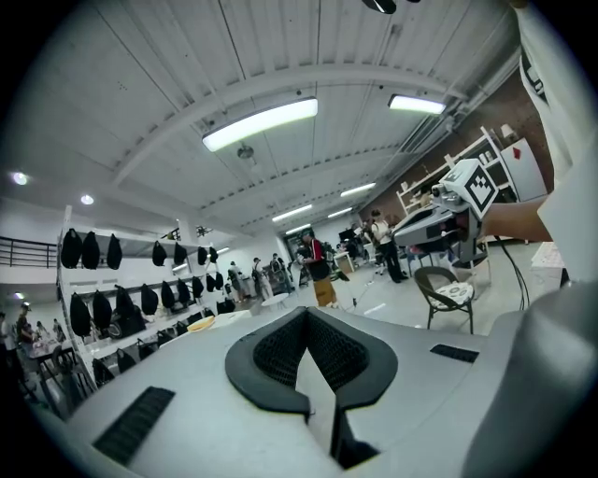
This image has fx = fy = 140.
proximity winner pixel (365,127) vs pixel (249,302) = pixel (365,127)
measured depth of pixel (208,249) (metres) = 2.05
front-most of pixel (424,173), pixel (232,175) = pixel (232,175)
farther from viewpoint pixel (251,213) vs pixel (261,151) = pixel (251,213)
